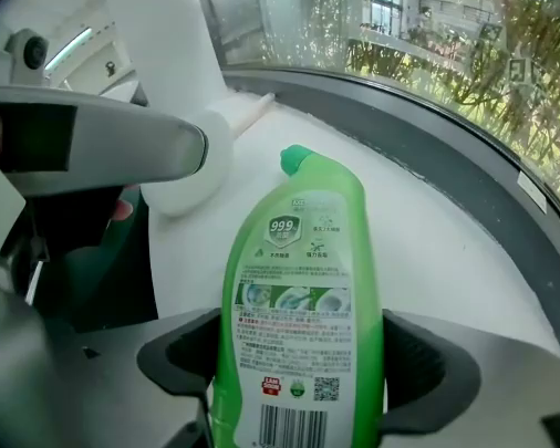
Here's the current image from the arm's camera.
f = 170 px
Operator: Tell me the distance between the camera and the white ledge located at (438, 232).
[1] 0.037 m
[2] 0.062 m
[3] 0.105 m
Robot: 3
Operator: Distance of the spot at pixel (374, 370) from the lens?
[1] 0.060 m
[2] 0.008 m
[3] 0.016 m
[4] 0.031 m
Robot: 1
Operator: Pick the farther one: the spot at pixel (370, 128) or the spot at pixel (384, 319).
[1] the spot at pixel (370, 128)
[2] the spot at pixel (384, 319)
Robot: 1
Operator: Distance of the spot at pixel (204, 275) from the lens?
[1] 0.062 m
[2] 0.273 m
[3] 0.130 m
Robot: 3
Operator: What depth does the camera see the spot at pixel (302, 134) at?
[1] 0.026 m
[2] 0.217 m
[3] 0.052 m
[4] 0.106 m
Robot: 2
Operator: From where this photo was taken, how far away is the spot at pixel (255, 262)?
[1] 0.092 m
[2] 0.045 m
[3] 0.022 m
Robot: 1
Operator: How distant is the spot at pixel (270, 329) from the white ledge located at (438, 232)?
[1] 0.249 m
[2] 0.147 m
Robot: 2
